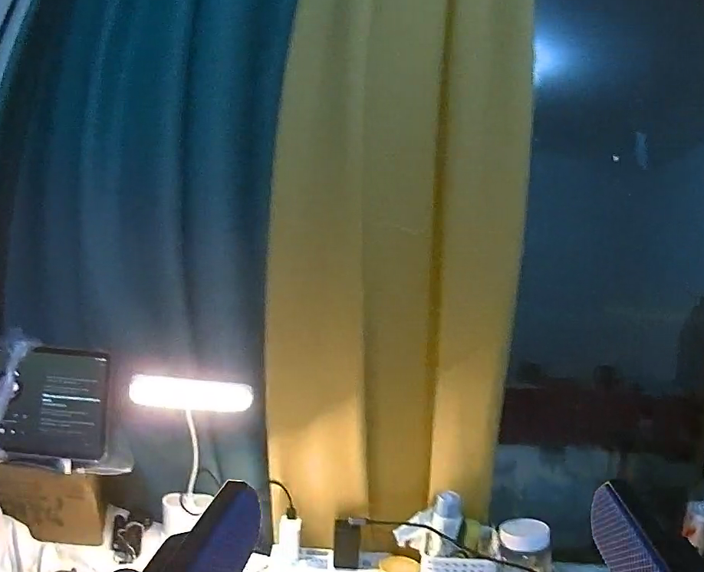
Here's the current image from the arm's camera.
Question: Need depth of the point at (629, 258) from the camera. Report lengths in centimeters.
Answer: About 79.7 cm

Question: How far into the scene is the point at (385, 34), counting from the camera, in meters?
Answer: About 0.561 m

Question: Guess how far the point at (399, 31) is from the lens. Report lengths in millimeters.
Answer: About 573 mm

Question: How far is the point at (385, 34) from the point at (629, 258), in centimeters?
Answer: About 60.5 cm

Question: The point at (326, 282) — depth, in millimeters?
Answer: About 609 mm

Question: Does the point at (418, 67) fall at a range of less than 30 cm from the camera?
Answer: No

